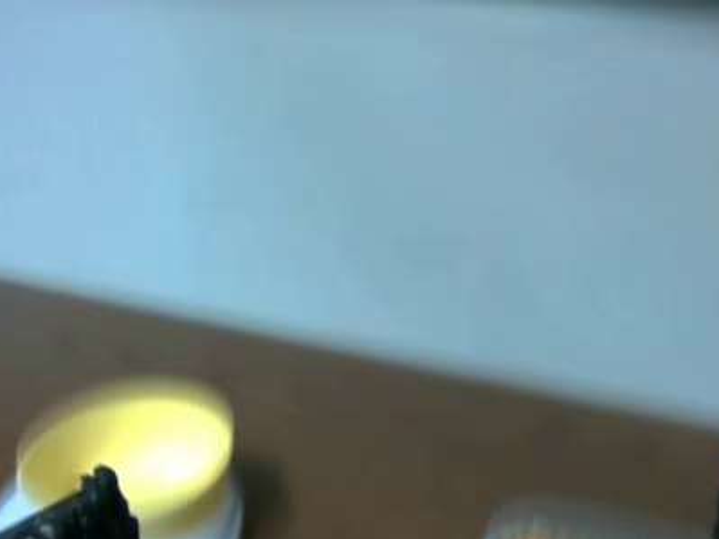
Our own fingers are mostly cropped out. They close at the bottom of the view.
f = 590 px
Q1. Does the yellow bowl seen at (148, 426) lie left or right of the jaws?
A1. Left

Q2. In the direction the gripper is pointing, how far off is the yellow bowl?
A2. Around 26 centimeters

